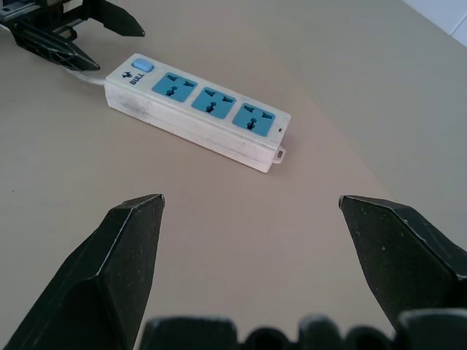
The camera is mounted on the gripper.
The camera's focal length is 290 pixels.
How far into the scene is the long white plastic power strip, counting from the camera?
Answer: 0.273 m
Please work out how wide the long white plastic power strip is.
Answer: 0.066 m
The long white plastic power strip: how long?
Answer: 0.178 m
